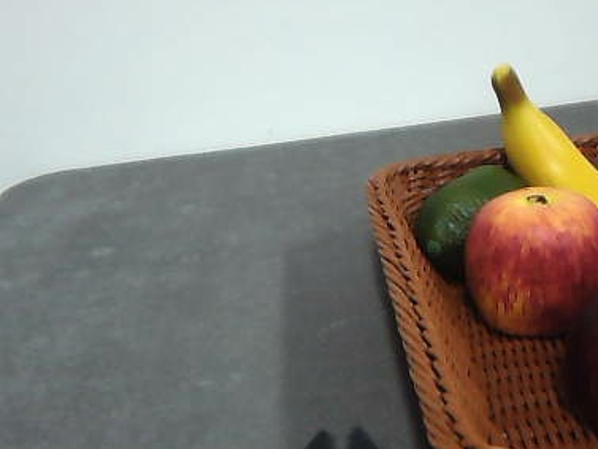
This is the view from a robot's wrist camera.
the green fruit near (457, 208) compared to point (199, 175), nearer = The green fruit near (457, 208).
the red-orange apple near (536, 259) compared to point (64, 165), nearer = The red-orange apple near (536, 259).
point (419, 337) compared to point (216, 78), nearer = Point (419, 337).
